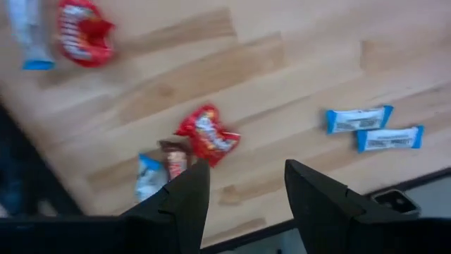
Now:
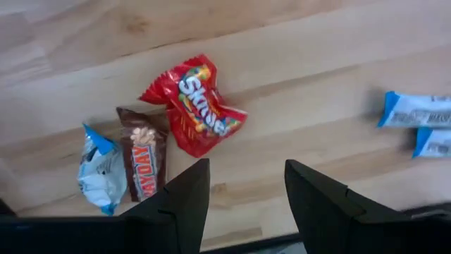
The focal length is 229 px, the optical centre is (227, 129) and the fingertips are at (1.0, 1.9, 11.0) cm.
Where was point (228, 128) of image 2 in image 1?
[229, 145]
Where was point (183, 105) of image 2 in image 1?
[200, 134]
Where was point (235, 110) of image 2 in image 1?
[232, 134]
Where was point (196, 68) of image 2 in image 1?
[207, 111]
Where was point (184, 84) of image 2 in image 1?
[199, 122]
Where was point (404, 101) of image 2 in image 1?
[340, 115]
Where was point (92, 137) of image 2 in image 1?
[145, 161]
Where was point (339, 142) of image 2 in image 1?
[306, 146]
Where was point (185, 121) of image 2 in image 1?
[202, 144]
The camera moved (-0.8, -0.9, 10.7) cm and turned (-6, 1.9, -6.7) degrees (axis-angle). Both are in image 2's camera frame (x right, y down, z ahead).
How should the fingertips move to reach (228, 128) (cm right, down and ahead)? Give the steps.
Same point in image 1: (229, 145)
Lens distortion: small
With the camera's turn undone = (229, 145) rotated by (6, -1.9, 6.7) degrees = (221, 121)
Disparity in x = 221 - 228 = -7 px, too small to triangulate
Estimated depth ≈ 18.2 cm
Right of the camera = (x - centre x) * depth / focal length = (228 - 227) * 18.2 / 229 = 0.1 cm
Down from the camera = (y - centre y) * depth / focal length = (128 - 129) * 18.2 / 229 = -0.1 cm
From the fingertips = (right, down, depth) - fingertips = (0.1, -0.1, 18.2) - (1.0, 1.9, 11.0) = (-0.9, -2.0, 7.2) cm
Between the fingers? no
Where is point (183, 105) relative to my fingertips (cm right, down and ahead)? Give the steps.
Same point in image 1: (200, 134)
Lens distortion: small, but there's too little parallax to triangulate reliably
Estimated depth ≈ 16.3 cm
Right of the camera = (x - centre x) * depth / focal length = (183 - 227) * 16.3 / 229 = -3.1 cm
Down from the camera = (y - centre y) * depth / focal length = (105 - 129) * 16.3 / 229 = -1.7 cm
From the fingertips = (right, down, depth) - fingertips = (-3.1, -1.7, 16.3) - (1.0, 1.9, 11.0) = (-4.1, -3.6, 5.3) cm
Between the fingers? no
